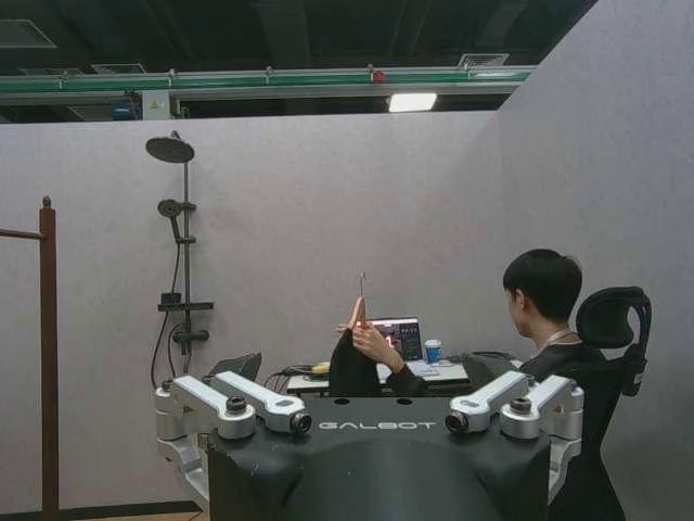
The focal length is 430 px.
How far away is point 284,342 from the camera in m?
2.355

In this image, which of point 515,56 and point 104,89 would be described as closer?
point 104,89

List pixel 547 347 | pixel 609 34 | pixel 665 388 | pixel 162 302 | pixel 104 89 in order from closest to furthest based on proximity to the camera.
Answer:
pixel 547 347, pixel 665 388, pixel 609 34, pixel 162 302, pixel 104 89

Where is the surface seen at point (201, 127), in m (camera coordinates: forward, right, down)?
(2.429, -0.809, -0.782)

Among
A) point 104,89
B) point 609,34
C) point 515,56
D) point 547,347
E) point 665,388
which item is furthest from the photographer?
point 515,56

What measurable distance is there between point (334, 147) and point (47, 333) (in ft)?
5.457

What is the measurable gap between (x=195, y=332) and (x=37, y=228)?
1.075m

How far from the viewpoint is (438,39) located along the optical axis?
185.40 inches

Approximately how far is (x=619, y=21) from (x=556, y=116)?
447 mm

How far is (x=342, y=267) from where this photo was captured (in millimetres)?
2399

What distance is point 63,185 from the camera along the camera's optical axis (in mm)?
2383

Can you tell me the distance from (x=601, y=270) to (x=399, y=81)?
310.1cm

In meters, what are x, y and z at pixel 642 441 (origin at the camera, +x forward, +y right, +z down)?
(1.448, 1.034, 0.611)

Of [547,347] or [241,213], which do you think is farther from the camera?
[241,213]

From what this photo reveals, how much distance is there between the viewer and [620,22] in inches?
57.98

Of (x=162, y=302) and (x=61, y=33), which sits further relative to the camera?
(x=61, y=33)

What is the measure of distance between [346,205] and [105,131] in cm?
144.3

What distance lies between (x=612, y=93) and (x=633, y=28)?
0.205m

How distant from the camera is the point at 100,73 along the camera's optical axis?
4504 millimetres

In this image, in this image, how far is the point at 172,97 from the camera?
4.001m

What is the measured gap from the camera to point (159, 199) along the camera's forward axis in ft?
7.845

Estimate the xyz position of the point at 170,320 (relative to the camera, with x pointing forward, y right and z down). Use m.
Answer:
(2.335, -0.944, 0.315)

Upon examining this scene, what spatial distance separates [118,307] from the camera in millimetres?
2338
